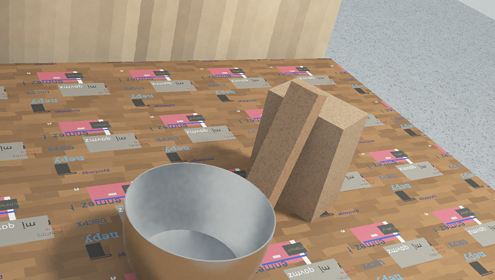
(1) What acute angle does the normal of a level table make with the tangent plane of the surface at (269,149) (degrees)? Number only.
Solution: 20
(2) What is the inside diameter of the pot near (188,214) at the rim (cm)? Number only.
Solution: 17
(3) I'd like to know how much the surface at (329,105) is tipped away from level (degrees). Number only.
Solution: 0
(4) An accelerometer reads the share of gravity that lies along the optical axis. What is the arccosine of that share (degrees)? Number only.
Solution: 59
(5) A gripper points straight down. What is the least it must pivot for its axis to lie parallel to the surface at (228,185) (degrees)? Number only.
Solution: 3
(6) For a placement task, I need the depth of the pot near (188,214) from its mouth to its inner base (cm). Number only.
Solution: 9
